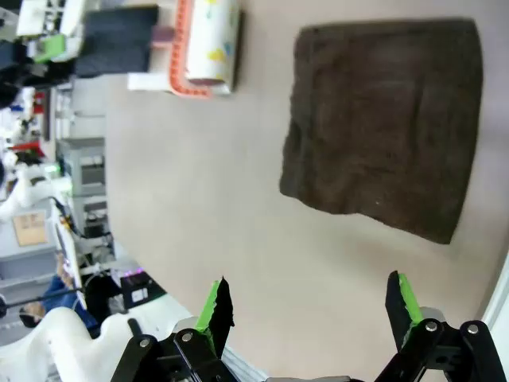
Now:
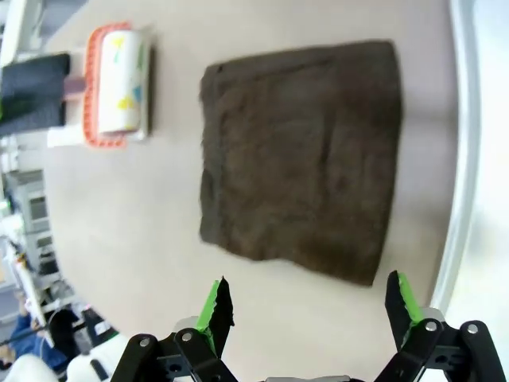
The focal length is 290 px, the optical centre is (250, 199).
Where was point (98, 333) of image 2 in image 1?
[134, 300]
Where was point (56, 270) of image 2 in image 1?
[102, 234]
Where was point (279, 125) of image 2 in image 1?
[372, 82]
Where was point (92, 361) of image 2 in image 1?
[130, 320]
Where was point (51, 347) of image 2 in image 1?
[83, 309]
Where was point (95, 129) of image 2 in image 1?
[182, 76]
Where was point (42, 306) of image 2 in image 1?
[81, 268]
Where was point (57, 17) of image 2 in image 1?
out of view
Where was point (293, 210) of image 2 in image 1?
[380, 163]
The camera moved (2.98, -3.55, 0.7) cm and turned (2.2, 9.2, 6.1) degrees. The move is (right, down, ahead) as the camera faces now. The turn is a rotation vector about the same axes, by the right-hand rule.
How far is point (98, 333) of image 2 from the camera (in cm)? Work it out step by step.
Match in image 1: (134, 300)
Lens distortion: too large to triangulate
Depth ≈ 163.0 cm
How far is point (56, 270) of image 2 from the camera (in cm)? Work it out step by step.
Match in image 1: (102, 234)
Lens distortion: too large to triangulate
Depth ≈ 162.4 cm
